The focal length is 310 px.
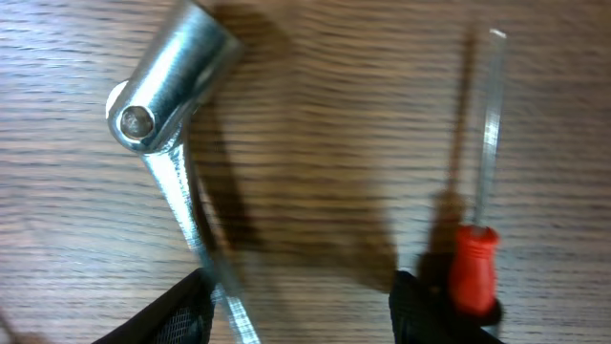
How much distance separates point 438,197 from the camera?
9.0cm

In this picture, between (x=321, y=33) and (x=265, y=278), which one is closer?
(x=321, y=33)

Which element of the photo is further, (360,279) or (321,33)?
(360,279)

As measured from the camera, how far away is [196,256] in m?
0.095

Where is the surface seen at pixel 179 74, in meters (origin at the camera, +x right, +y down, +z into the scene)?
(-0.027, -0.021, 0.067)

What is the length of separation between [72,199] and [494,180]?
121mm

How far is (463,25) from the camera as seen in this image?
0.075 metres

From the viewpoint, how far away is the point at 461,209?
0.092 m

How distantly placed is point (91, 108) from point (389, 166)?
81 millimetres

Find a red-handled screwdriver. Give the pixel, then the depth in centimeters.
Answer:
(474, 272), 8.3 centimeters

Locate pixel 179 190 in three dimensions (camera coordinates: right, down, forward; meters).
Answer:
(-0.034, 0.005, 0.086)

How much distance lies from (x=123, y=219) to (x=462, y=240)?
3.80 inches

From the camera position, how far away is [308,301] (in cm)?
10.2

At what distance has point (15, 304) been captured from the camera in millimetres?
99

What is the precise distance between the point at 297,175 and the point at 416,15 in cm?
5.0

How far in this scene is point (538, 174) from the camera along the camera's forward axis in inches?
3.50

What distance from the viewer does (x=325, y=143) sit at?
84 mm
